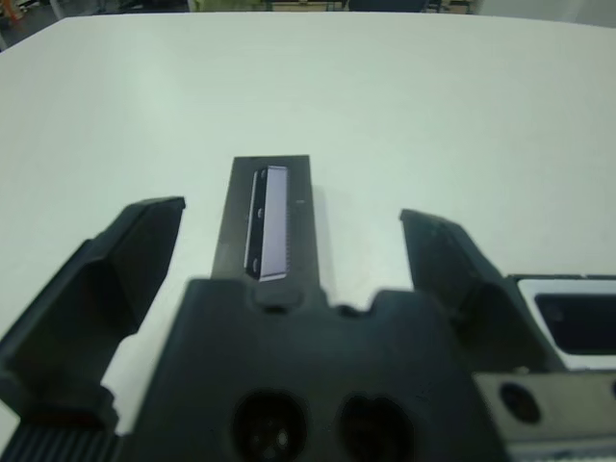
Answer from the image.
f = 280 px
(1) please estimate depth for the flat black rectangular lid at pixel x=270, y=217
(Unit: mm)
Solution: 163
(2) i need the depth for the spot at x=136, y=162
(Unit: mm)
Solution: 242
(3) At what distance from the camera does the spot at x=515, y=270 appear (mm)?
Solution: 161
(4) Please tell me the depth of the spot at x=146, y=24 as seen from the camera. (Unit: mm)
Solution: 499
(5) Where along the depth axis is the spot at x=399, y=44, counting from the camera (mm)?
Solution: 389
